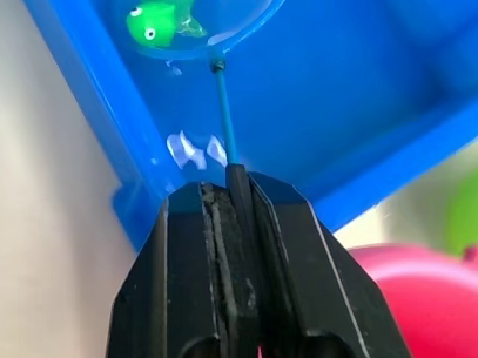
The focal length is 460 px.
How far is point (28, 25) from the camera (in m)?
0.190
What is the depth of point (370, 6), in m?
0.227
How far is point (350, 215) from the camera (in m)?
0.137
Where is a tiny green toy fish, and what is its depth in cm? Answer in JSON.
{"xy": [162, 15], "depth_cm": 17.9}
